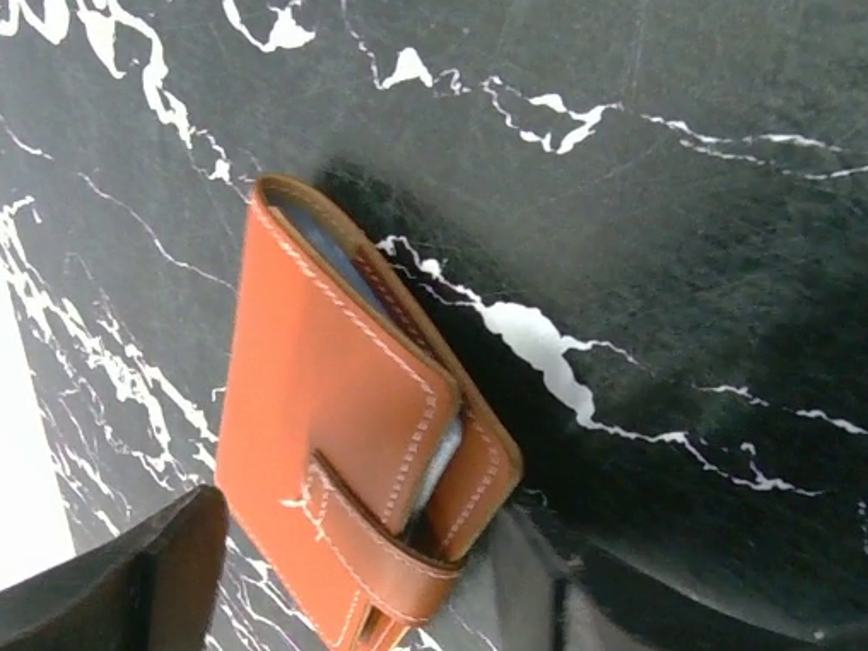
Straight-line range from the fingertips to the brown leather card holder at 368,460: 10 millimeters.
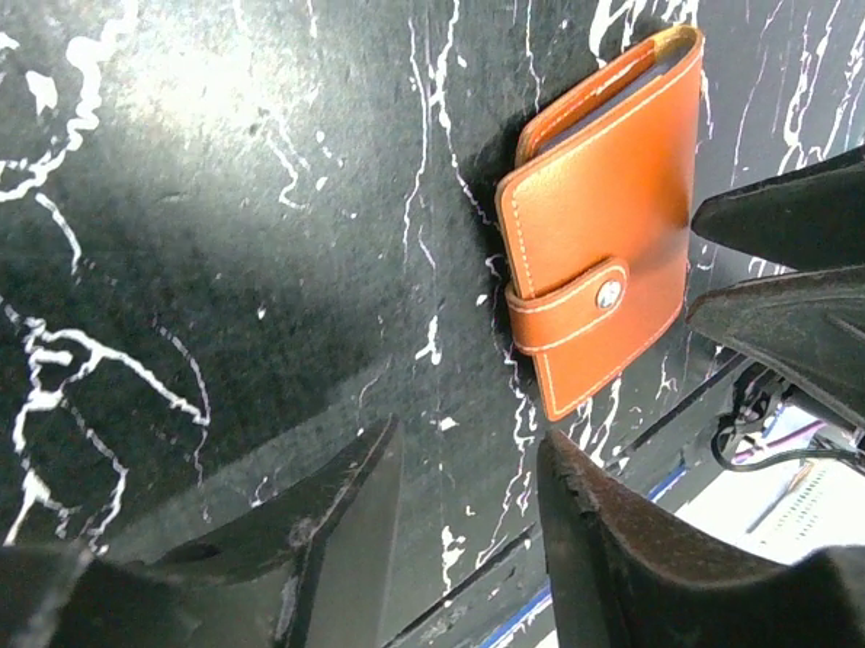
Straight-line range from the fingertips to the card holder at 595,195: 72 millimeters.
